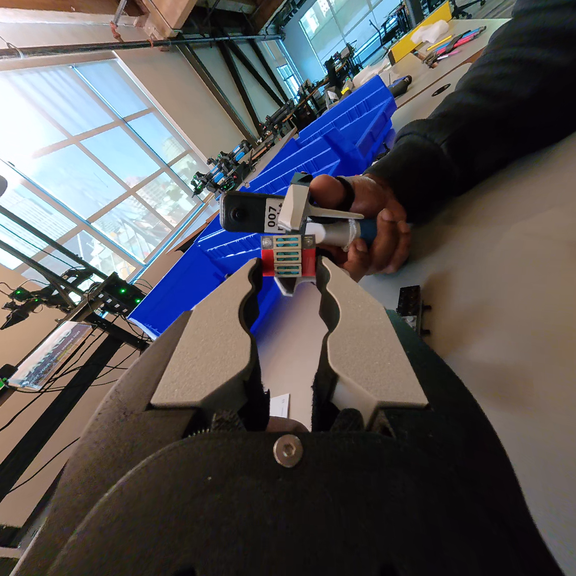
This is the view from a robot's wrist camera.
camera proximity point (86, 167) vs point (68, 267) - Point (68, 267)
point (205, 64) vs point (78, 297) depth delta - 2.9 m
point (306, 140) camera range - 0.7 m
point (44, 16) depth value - 2.6 m
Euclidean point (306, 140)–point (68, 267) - 2.6 m
